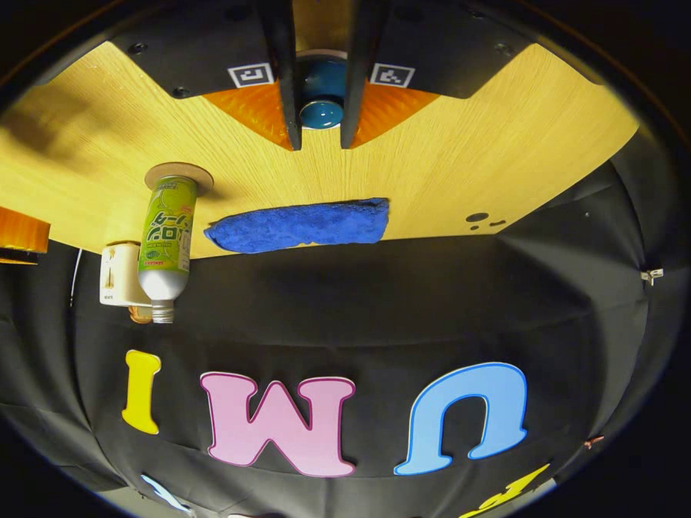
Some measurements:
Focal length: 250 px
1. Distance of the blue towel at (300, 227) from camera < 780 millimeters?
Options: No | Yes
Yes
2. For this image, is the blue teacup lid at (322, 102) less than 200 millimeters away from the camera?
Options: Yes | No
Yes
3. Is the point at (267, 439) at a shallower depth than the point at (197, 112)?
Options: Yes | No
No
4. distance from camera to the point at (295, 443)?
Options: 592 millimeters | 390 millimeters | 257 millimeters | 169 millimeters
390 millimeters
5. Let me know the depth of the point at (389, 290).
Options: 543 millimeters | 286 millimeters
543 millimeters
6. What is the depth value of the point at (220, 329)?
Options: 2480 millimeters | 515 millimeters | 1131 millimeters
515 millimeters
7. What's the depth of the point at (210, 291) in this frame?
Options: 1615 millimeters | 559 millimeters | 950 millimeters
559 millimeters
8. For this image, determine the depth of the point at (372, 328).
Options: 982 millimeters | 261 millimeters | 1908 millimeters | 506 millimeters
506 millimeters
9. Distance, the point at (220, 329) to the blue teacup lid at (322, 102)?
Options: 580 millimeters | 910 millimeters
580 millimeters
